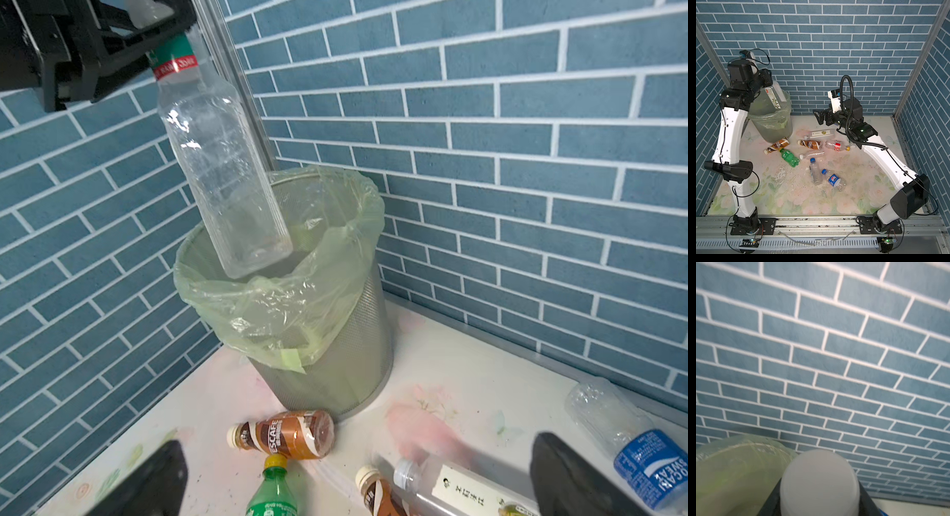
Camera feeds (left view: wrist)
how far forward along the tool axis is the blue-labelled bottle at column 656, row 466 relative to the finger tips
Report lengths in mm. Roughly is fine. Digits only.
159
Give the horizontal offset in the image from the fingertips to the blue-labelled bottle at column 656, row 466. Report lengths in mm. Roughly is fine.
right by 307
